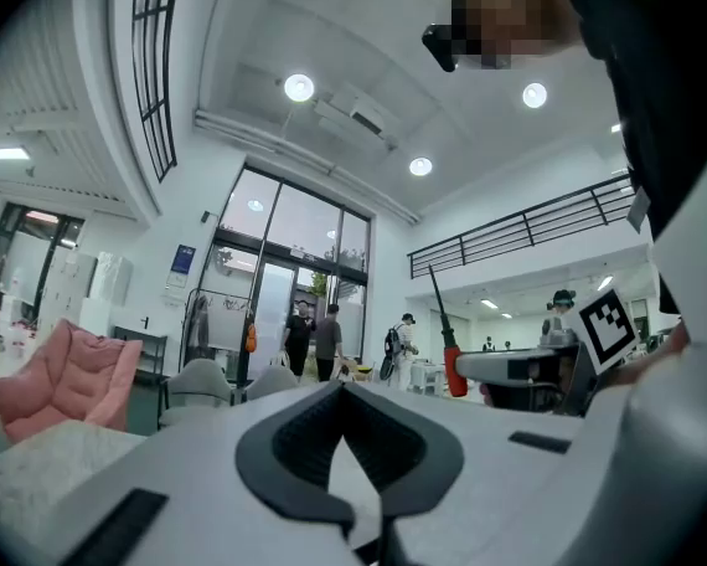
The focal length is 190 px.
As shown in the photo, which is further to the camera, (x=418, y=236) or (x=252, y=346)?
(x=418, y=236)

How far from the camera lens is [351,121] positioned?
3.035 m

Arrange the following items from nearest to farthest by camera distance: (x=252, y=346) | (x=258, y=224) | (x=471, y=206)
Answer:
(x=252, y=346) < (x=258, y=224) < (x=471, y=206)

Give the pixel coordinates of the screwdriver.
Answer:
(453, 374)

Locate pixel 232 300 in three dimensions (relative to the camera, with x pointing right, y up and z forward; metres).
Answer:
(-1.953, -0.282, 2.681)

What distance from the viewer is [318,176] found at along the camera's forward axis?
3963mm

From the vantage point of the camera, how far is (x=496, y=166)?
145.38 inches

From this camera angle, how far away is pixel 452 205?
184.05 inches

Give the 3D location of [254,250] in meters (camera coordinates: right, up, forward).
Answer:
(-1.799, 0.617, 3.154)

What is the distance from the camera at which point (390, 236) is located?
16.737 ft

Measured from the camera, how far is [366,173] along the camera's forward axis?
4692 millimetres

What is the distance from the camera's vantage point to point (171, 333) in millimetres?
1976

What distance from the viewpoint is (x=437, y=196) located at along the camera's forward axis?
16.502 ft

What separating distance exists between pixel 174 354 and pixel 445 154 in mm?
6842

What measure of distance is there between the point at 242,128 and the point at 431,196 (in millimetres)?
5048

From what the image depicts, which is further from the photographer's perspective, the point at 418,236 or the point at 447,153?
the point at 418,236

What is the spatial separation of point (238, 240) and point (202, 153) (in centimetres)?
193.6

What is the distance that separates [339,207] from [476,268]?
3539mm
